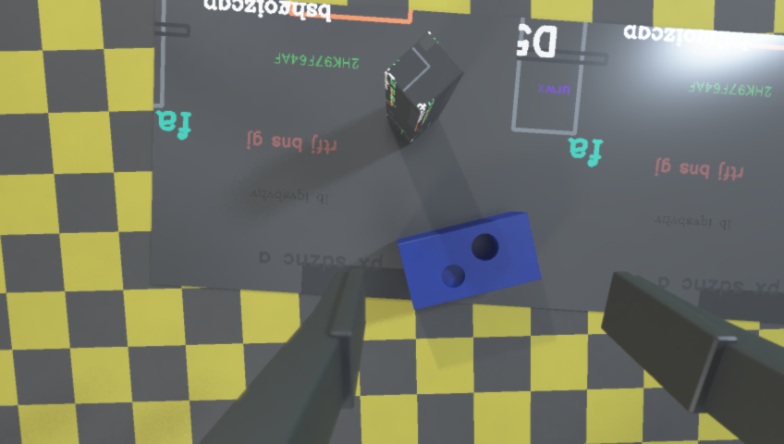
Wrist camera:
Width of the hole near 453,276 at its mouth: 18 mm
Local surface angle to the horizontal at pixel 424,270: 0 degrees
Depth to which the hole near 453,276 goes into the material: 5 mm
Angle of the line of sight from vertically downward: 4 degrees
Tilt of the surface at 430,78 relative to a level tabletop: 0 degrees
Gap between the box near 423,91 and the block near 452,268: 75 mm
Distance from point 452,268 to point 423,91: 132 mm
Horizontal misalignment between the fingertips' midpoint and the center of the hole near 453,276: 28 mm
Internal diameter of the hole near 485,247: 21 mm
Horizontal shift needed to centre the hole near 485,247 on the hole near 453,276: 32 mm
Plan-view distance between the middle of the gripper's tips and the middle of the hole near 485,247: 39 mm
